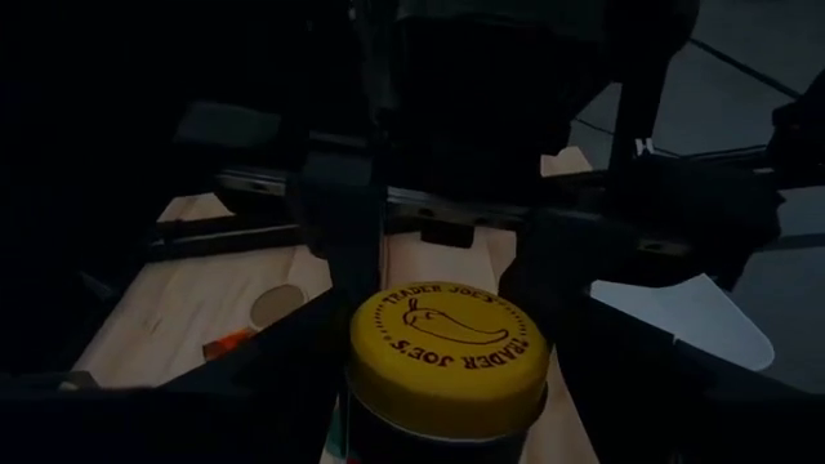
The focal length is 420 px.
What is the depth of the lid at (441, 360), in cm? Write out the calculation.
Actual size ≈ 4.4 cm
Edges: (351, 353), (546, 370)
Size in the image = √((546 - 351)² + (370 - 353)²) = 196 px
Depth = focal length × actual size / size in the image = 420 × 4.4 / 196 = 9.4 cm
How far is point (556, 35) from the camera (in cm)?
9.8
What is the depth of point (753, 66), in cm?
257.4
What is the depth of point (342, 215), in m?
0.126
